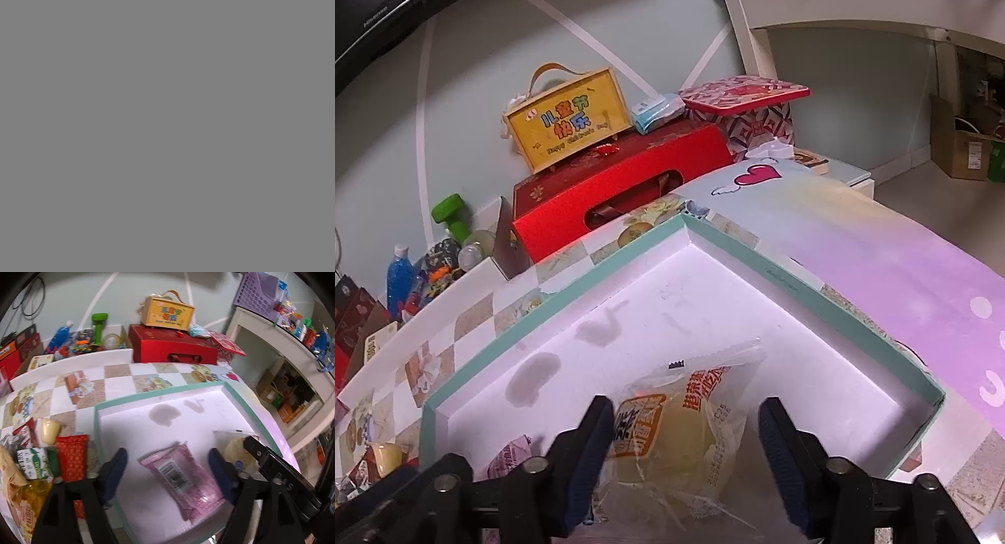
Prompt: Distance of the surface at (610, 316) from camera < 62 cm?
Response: Yep.

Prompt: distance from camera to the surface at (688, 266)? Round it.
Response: 26 cm.

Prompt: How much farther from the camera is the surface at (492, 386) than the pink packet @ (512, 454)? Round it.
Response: 9 cm.

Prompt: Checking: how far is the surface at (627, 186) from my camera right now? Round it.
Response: 45 cm.

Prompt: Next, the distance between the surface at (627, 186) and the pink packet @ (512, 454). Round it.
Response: 38 cm.

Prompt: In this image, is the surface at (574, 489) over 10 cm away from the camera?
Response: Nope.

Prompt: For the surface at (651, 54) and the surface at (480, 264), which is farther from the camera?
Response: The surface at (651, 54).

